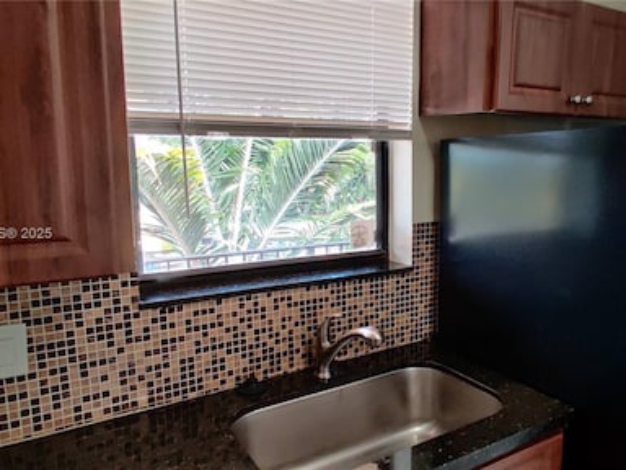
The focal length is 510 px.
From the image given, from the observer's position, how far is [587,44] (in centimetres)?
156

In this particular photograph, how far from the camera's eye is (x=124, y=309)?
4.35 feet

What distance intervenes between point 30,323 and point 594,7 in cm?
183

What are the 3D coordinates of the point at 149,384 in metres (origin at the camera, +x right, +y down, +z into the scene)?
(-0.42, 0.39, 1.38)

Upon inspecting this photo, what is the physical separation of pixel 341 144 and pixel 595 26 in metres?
0.91

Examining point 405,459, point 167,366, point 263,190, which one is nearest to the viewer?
point 405,459

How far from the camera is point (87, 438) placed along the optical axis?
1263 mm

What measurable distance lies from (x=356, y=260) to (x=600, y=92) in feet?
3.29

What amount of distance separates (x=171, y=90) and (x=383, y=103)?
65 centimetres

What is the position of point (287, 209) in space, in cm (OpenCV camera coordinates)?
(-8, -8, 169)

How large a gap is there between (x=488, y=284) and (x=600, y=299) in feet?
1.25

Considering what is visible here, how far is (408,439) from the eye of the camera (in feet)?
5.16

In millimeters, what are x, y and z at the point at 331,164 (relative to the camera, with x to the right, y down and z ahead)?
(68, -241, 1732)

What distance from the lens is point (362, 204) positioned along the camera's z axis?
1.81 metres

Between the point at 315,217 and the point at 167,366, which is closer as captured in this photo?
the point at 167,366

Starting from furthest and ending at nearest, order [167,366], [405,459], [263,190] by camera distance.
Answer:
[263,190] → [167,366] → [405,459]

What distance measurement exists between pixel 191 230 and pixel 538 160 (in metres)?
1.02

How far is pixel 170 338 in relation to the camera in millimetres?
1390

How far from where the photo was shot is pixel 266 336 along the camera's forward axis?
1.52 meters

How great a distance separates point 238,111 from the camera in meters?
1.40

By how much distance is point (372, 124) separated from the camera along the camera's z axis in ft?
5.24

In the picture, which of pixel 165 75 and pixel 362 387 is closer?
pixel 165 75

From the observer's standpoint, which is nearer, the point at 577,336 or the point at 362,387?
the point at 577,336
